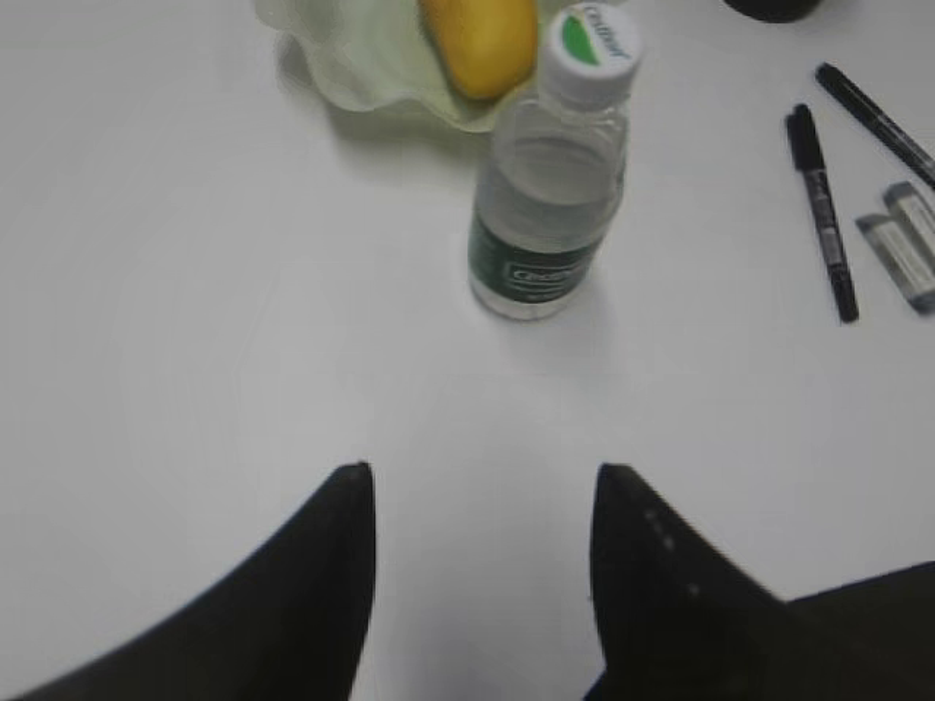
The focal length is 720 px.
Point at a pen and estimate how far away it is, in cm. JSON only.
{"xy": [799, 124], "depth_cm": 42.3}
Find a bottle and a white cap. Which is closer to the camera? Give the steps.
Bottle: pixel (550, 183), depth ≈ 26.5 cm
White cap: pixel (592, 47), depth ≈ 22.4 cm
Comparison: 22.4 < 26.5
Closer to the camera: white cap
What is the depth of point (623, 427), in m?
0.352
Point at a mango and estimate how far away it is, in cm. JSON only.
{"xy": [485, 40], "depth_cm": 38.4}
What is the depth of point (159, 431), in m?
0.335
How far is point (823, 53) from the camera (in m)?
0.458
